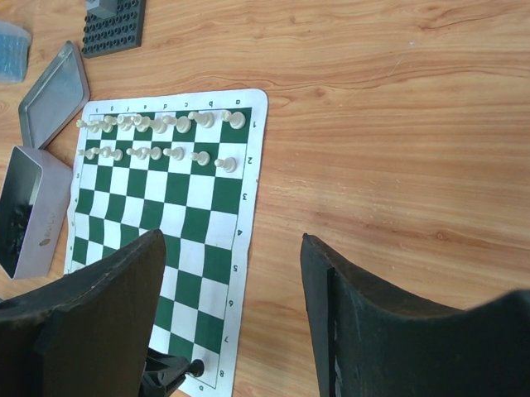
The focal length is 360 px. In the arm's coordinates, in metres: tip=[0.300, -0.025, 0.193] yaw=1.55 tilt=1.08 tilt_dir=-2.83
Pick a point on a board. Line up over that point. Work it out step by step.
Board: at (136, 196)
Going straight down, the gripper lands at: (354, 236)
Gap right in the image ≈ -0.280 m
Gap up in the image ≈ 0.052 m
Image right, in the arm's axes = (cos(yaw), sin(yaw)) = (cos(1.55), sin(1.55)) = (0.021, 1.000)
Image up, in the arm's axes = (-sin(yaw), cos(yaw)) = (-1.000, 0.021)
Move = gap right · image right + gap up · image up = -0.280 · (0.021, 1.000) + 0.052 · (-1.000, 0.021) = (-0.058, -0.279) m
Target = tip + move = (0.300, -0.025) + (-0.058, -0.279) = (0.242, -0.304) m
Distance to move = √((-0.058)² + (-0.279)²) = 0.285 m
Lined up before moving (within 0.02 m)? 0.285 ≥ 0.02, so no
